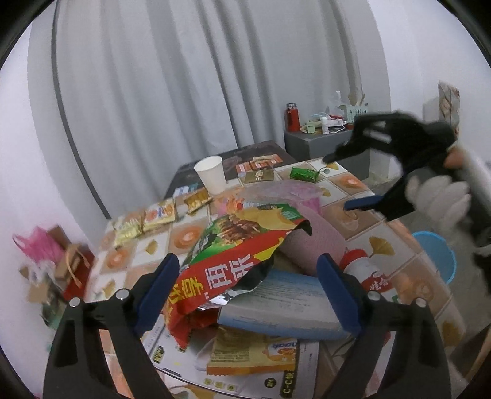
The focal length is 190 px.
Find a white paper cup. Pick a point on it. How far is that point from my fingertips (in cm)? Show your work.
Where the fingertips would meet: at (245, 255), depth ≈ 13.1 cm
White paper cup: at (208, 168), depth ≈ 48.1 cm
Forward = object depth - fingertip depth = 48.1 - 13.1 = 35.0 cm
Right of the fingertips ≈ -9.6 cm
Down from the fingertips ≈ -13.3 cm
Distance = √(forward² + right² + down²) = √(35.0² + (-9.6)² + (-13.3)²) = 38.7 cm
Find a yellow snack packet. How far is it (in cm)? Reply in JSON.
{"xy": [239, 352], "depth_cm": 12.9}
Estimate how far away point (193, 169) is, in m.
0.900
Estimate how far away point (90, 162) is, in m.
0.888
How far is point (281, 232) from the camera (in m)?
0.155
